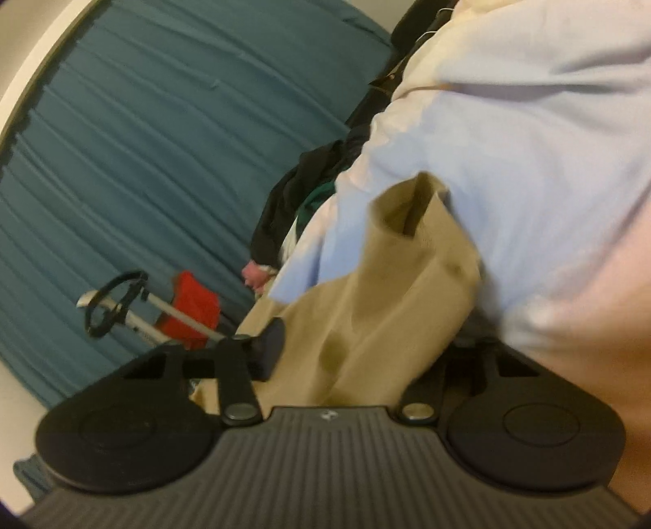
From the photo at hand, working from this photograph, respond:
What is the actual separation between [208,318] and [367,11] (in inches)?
68.25

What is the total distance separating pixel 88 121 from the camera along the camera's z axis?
3.670 ft

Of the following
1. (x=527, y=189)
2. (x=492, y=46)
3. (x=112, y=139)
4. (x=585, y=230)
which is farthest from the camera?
(x=112, y=139)

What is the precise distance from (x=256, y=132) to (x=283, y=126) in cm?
13.5

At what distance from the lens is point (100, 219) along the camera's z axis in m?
1.209

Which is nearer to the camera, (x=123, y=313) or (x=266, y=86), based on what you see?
(x=123, y=313)

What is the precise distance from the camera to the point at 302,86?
52.48 inches

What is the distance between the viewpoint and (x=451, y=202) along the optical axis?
12.1 centimetres

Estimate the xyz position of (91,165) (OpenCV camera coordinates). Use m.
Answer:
(-1.252, -0.472, 1.166)

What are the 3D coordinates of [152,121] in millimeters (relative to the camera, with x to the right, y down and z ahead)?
(-891, -670, 1214)

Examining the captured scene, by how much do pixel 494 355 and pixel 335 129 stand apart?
1.473 m

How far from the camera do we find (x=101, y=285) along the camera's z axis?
1277 mm

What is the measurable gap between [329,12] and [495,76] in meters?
1.697

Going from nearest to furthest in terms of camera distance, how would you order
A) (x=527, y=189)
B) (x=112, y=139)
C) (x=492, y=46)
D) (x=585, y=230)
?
(x=585, y=230) < (x=527, y=189) < (x=492, y=46) < (x=112, y=139)

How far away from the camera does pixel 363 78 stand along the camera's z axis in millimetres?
1387

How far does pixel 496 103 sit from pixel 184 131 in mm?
1476

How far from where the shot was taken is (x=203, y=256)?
1.348 meters

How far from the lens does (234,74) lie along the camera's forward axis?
1.257 m

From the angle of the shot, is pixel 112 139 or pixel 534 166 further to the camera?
pixel 112 139

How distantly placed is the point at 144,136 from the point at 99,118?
0.338m

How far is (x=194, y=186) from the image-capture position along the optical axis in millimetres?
1312

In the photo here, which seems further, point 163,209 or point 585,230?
point 163,209

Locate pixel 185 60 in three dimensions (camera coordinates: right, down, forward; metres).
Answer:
(-0.746, -1.003, 1.189)
